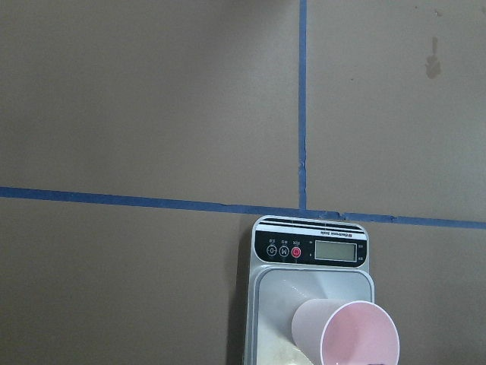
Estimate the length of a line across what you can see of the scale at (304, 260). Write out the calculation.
Real span ≈ 14.6 cm
Opposite edges: (248, 289), (373, 296)
Span in the image = √((373 - 248)² + (296 - 289)²) = 125 px
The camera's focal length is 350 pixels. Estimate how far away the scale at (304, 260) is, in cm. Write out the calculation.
Distance from the camera = focal length × real span / span in the image = 350 × 14.6 / 125 = 40.9 cm
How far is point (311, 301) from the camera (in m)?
0.362
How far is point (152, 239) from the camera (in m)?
0.380
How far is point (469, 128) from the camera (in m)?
0.523
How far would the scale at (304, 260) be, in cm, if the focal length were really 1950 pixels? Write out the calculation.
Distance from the camera = focal length × real span / span in the image = 1950 × 14.6 / 125 = 227.8 cm
